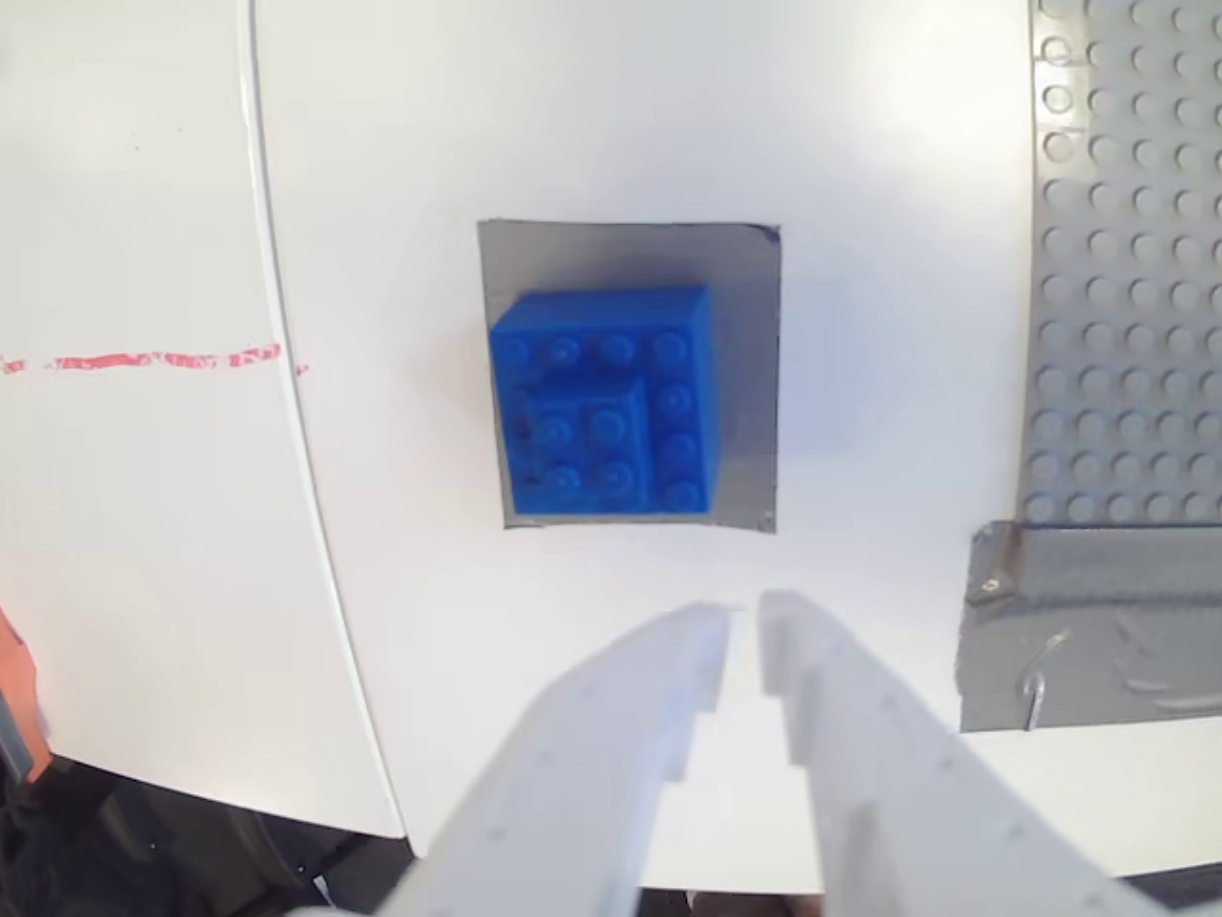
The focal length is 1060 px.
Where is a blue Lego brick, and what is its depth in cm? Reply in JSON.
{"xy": [604, 371], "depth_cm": 16.1}
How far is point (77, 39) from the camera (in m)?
0.171
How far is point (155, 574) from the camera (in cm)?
21.8
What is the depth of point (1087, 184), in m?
0.156
